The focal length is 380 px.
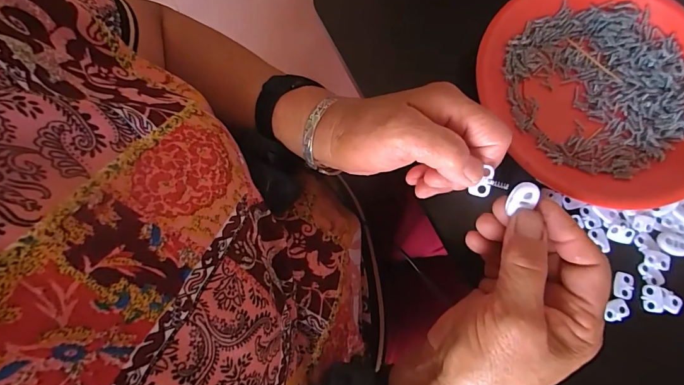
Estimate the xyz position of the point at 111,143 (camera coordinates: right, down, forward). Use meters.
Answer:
(-0.109, -0.024, 0.184)

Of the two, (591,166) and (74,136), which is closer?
(74,136)

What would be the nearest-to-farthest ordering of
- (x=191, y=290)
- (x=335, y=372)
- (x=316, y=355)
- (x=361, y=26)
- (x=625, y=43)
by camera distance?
(x=191, y=290) < (x=335, y=372) < (x=316, y=355) < (x=625, y=43) < (x=361, y=26)

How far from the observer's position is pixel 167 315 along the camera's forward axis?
0.593 ft

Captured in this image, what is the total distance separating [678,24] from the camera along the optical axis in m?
0.29

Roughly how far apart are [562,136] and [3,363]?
353mm

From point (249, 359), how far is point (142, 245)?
7.8cm

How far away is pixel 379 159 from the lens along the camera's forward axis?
0.21 m

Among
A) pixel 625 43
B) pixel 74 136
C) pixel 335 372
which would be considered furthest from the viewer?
pixel 625 43

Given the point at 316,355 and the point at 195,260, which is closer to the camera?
the point at 195,260

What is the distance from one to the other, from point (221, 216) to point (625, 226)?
28.8 centimetres

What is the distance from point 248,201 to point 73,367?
0.366 feet

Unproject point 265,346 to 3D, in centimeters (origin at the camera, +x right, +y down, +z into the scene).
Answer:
(-4.1, 8.3, 21.2)

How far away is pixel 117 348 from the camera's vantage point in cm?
16.8

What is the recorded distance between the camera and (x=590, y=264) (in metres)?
0.20

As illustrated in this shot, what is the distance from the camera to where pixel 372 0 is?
1.537ft

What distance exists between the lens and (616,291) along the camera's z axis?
272 millimetres

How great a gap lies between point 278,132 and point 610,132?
262mm

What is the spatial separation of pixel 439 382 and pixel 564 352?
0.07 metres

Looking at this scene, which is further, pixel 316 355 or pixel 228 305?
pixel 316 355

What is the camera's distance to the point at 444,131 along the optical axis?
0.661ft

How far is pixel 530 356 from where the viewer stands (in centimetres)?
18.5

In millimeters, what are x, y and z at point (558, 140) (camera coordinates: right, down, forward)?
(177, -43, 299)
